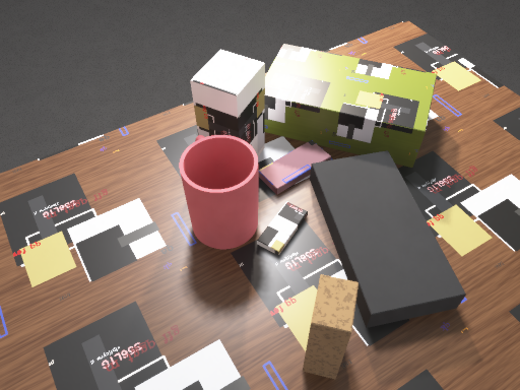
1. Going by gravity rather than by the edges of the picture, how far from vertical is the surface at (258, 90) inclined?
0°
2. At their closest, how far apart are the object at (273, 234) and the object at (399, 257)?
2cm
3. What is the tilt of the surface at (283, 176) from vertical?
89°
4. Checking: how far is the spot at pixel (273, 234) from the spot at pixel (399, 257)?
14cm
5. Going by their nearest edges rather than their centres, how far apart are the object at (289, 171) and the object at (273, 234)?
2cm
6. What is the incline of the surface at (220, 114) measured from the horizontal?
90°
